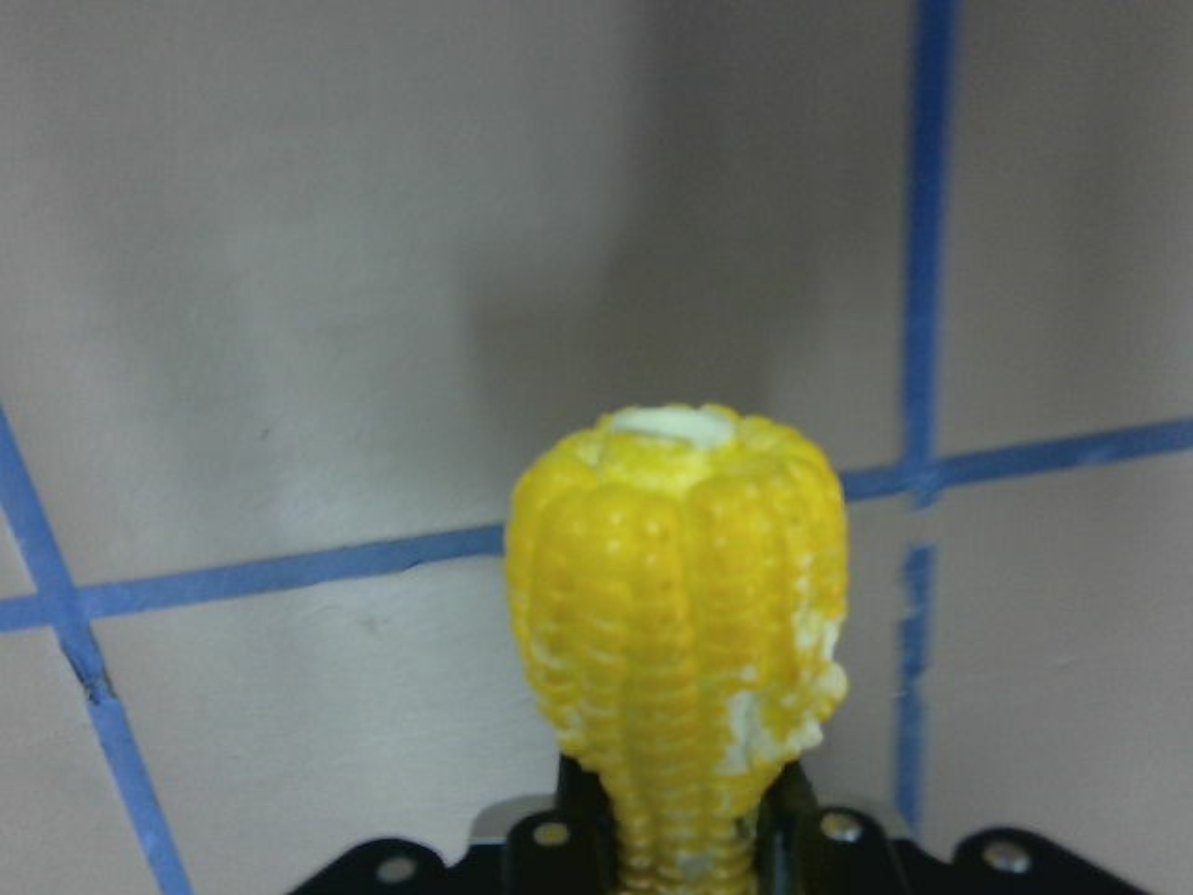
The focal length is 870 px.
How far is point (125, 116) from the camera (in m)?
0.215
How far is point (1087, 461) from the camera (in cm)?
26.3
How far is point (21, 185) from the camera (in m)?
0.218
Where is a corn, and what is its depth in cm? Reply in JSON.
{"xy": [677, 532], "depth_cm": 14.5}
